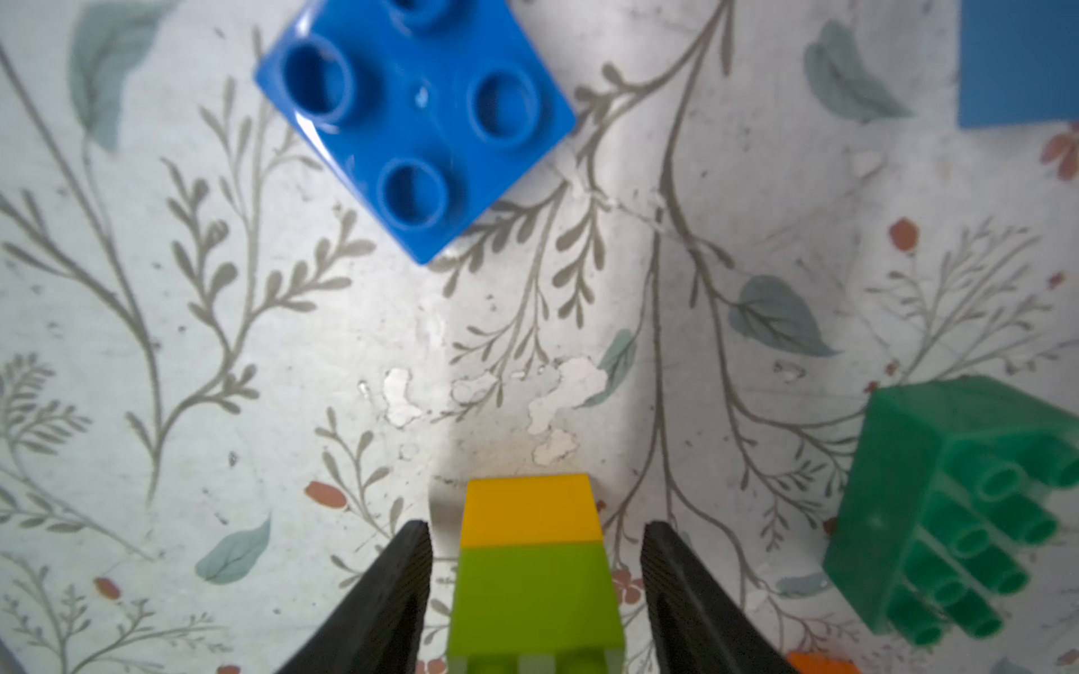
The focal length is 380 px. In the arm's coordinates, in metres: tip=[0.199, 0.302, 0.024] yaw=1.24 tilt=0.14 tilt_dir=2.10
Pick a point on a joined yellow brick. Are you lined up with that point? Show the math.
Joined yellow brick: pixel (531, 507)
Going straight down, the gripper lands at: (534, 510)
Offset right in the picture ~ -0.002 m
Offset up in the picture ~ 0.012 m
Picture right, in the arm's axes = (cos(yaw), sin(yaw)) = (cos(1.24), sin(1.24)) = (0.325, 0.946)
Picture up, in the arm's axes = (-sin(yaw), cos(yaw)) = (-0.946, 0.325)
Move = offset right * picture right + offset up * picture up = -0.002 * (0.325, 0.946) + 0.012 * (-0.946, 0.325) = (-0.012, 0.002) m
Target = tip + move = (0.199, 0.302) + (-0.012, 0.002) = (0.187, 0.304) m
Distance to move = sqrt((-0.012)**2 + 0.002**2) = 0.012 m
Lined up (within 0.02 m)? 0.012 < 0.02, so yes
